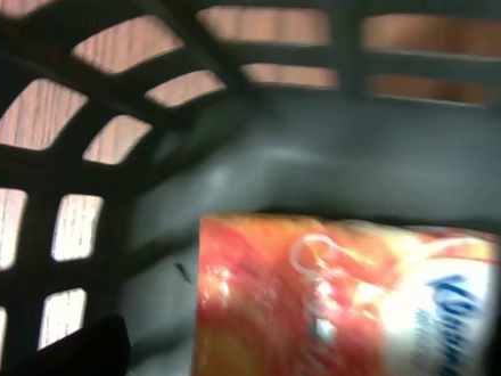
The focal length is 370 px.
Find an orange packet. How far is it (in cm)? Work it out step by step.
Location: (334, 308)
Endpoints: (196, 310), (492, 325)
Apparent span = √((492 − 196)² + (325 − 310)²) = 296 px
Real span ≈ 7.2 cm
Depth = focal length × real span ÷ apparent span = 370 × 7.2 ÷ 296 = 9.0 cm
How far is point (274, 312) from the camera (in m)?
0.09
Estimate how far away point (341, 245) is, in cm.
9.1
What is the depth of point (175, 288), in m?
0.13
